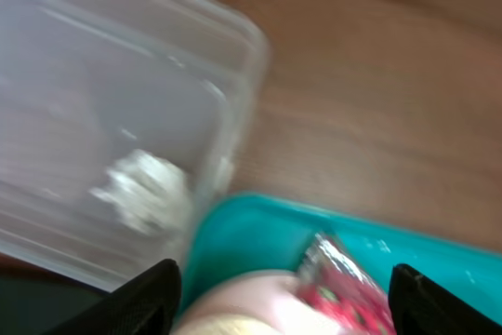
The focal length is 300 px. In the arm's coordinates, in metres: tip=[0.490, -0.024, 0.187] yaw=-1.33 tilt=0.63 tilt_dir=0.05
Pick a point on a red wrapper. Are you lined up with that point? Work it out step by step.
Red wrapper: at (337, 289)
Where the gripper would land if lowered vertically: (256, 237)
Gap right in the image ≈ 0.065 m
Gap up in the image ≈ -0.039 m
Image right, in the arm's axes = (cos(yaw), sin(yaw)) = (cos(-1.33), sin(-1.33)) = (0.238, -0.971)
Image up, in the arm's axes = (-sin(yaw), cos(yaw)) = (0.971, 0.238)
Move = gap right × image right + gap up × image up = 0.065 × (0.238, -0.971) + (-0.039) × (0.971, 0.238) = (-0.022, -0.072) m
New position = tip + move = (0.490, -0.024) + (-0.022, -0.072) = (0.468, -0.096) m
Length of the move = √((-0.022)² + (-0.072)²) = 0.075 m
Lined up (within 0.02 m)? 0.075 ≥ 0.02, so no
